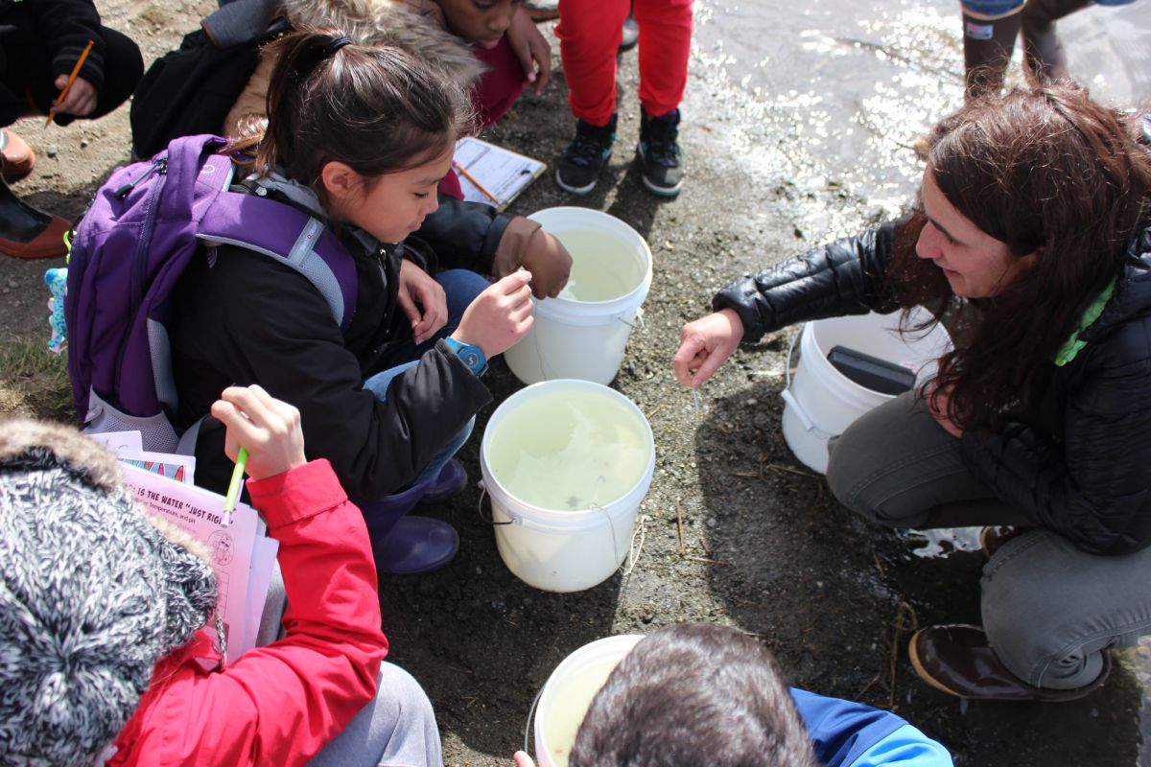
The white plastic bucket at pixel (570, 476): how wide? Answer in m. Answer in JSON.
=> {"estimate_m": 0.25}
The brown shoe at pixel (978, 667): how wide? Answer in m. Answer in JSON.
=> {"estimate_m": 0.09}
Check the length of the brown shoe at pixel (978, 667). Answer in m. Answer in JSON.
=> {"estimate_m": 0.27}
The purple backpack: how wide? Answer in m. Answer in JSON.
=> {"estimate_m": 0.33}
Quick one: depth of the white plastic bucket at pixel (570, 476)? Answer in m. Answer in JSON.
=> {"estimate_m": 1.66}
